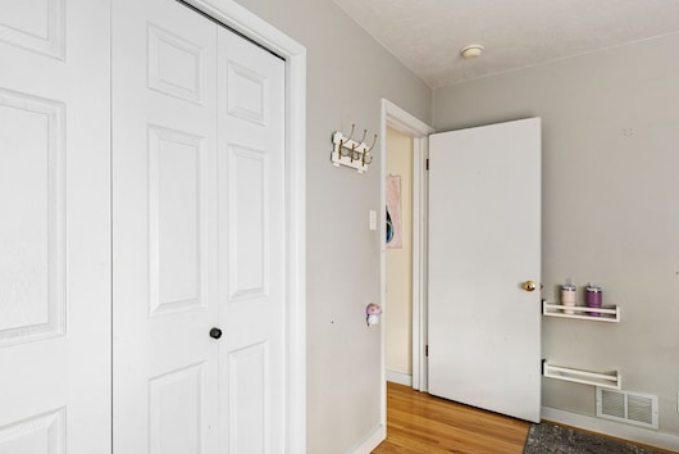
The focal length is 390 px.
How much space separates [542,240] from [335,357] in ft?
5.70

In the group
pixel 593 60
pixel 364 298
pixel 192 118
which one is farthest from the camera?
pixel 593 60

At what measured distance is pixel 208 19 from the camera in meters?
1.38

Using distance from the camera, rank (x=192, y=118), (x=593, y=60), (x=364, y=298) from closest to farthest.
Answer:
(x=192, y=118) → (x=364, y=298) → (x=593, y=60)

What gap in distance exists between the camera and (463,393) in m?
2.91

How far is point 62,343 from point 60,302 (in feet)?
0.34

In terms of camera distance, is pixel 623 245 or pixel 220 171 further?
pixel 623 245

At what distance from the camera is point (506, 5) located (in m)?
2.09

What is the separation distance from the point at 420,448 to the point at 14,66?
8.30 feet

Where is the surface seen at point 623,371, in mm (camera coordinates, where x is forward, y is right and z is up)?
(2531, 1762, -902)

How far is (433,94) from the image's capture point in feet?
10.6

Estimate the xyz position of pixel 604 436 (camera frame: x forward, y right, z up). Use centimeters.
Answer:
(252, 165, -131)

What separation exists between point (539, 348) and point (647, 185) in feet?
3.91

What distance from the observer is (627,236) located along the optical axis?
254 centimetres

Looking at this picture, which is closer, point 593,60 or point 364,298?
point 364,298

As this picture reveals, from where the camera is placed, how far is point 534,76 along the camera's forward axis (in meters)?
2.85

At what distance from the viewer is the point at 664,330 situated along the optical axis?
7.98 ft

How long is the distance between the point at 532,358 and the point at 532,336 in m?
0.14

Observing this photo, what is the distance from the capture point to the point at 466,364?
2902mm

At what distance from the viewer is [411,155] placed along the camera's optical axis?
10.9ft

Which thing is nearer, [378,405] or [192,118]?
[192,118]

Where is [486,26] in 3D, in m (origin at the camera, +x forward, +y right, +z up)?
(2.29, 0.81, 1.12)

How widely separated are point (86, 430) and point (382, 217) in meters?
1.79
